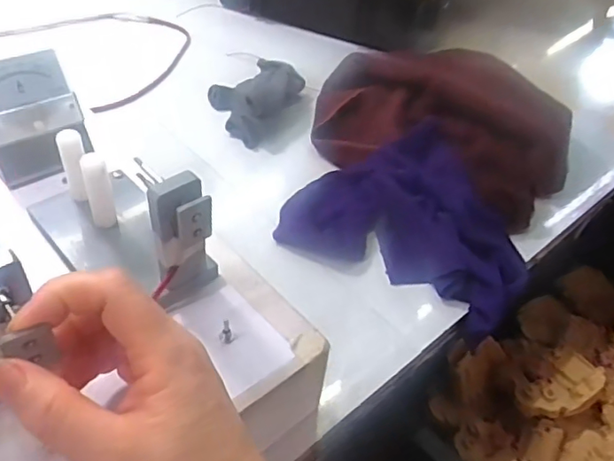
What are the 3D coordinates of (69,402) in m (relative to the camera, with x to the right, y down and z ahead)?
(-0.092, 0.067, 0.219)

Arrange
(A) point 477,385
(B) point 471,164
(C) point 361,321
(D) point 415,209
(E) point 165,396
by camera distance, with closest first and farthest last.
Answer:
(E) point 165,396, (C) point 361,321, (D) point 415,209, (B) point 471,164, (A) point 477,385

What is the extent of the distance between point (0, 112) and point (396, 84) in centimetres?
38.9

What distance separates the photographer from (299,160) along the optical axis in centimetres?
56.8

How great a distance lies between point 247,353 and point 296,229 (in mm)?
178

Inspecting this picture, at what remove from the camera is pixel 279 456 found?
0.333m

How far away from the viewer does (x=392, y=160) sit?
0.543 meters

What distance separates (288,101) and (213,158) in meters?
0.122

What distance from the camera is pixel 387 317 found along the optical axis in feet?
1.451

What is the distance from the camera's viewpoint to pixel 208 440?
0.229 metres

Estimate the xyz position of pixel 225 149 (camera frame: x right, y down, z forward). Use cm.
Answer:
(-8.2, -8.2, 57.0)

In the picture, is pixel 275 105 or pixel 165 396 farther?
pixel 275 105

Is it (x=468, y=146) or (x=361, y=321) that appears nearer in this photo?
(x=361, y=321)

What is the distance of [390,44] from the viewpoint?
2.462ft

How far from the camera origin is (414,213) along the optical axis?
493 millimetres

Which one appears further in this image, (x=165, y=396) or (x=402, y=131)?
(x=402, y=131)

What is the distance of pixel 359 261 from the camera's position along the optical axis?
47.5cm

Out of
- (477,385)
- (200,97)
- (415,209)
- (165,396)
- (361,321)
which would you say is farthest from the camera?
(477,385)

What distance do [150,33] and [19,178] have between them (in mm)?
389

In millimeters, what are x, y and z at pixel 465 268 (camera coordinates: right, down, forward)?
(126, 30, 450)

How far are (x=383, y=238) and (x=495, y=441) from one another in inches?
12.06

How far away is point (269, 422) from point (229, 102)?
0.388 metres

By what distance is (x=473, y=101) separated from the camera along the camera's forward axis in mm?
602
